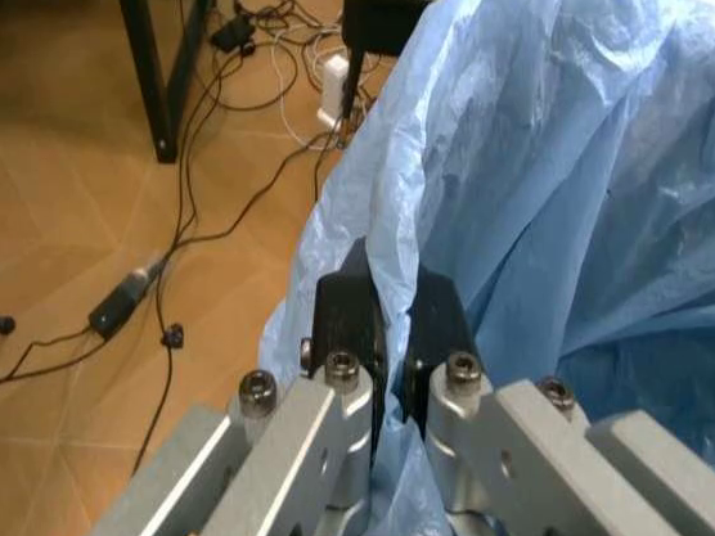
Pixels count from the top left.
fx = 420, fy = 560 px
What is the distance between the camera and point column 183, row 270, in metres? Maybe 1.059 metres.
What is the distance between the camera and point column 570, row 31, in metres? Maybe 0.138 metres.
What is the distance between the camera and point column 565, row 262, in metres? Maybe 0.177 metres.
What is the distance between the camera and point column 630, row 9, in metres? Maybe 0.134 metres.
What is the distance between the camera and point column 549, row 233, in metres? Maybe 0.177 metres.
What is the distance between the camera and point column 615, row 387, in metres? Maybe 0.213 metres.
